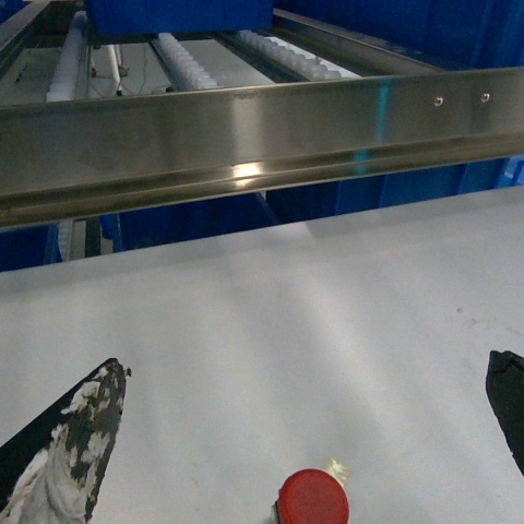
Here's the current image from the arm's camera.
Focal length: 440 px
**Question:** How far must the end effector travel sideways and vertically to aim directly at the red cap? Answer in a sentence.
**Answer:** I'd say 1.4 cm right and 15.1 cm down.

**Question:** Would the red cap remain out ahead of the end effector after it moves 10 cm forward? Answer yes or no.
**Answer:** No.

